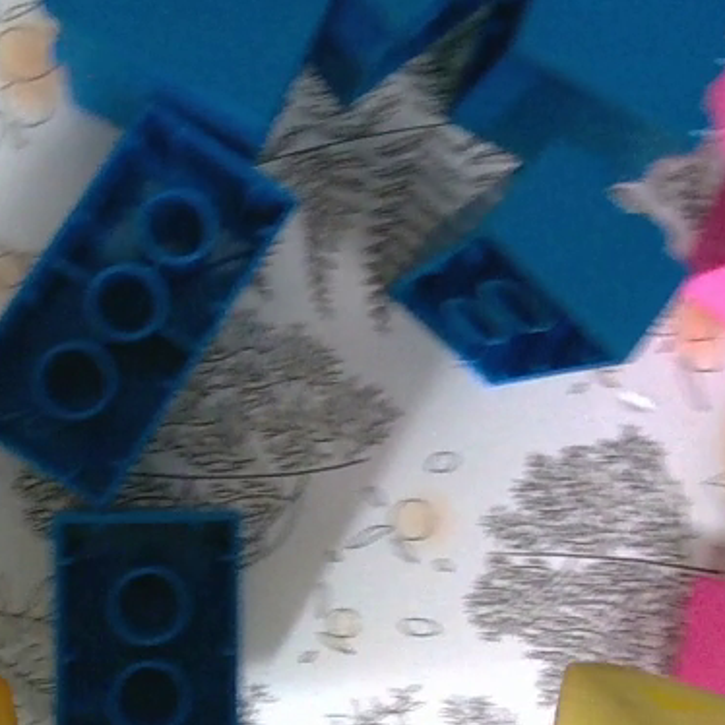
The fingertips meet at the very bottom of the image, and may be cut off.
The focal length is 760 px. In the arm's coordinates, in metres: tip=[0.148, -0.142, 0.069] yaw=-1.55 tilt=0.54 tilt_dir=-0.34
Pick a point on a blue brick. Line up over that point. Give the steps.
Blue brick: pixel (146, 654)
Going straight down, the gripper lands at: (239, 640)
Offset right in the image ≈ -0.016 m
Offset up in the image ≈ -0.002 m
Image right, in the arm's axes = (cos(yaw), sin(yaw)) = (cos(-1.55), sin(-1.55)) = (0.021, -1.000)
Image up, in the arm's axes = (-sin(yaw), cos(yaw)) = (1.000, 0.021)
Move = offset right * image right + offset up * image up = -0.016 * (0.021, -1.000) + (-0.002) * (1.000, 0.021) = (-0.002, 0.016) m
Goal = tip + move = (0.148, -0.142) + (-0.002, 0.016) = (0.146, -0.126) m
Distance to move = sqrt((-0.002)^2 + 0.016^2) = 0.016 m
Lined up to begin with (within 0.02 m)? 0.016 < 0.02, so yes
